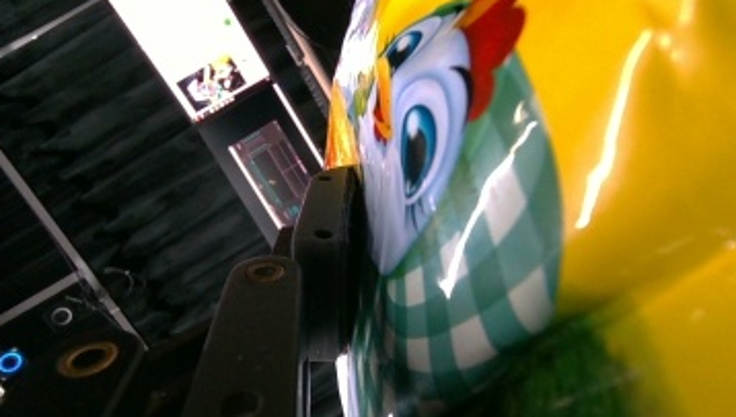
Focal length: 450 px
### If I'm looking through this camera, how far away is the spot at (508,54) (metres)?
0.061 metres

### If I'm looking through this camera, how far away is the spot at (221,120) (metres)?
1.745 metres

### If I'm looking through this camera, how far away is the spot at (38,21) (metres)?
2.040 metres

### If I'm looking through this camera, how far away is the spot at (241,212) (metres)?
2.183 metres

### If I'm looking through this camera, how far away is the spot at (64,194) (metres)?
2.118 metres

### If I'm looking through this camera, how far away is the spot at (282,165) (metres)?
1.784 metres

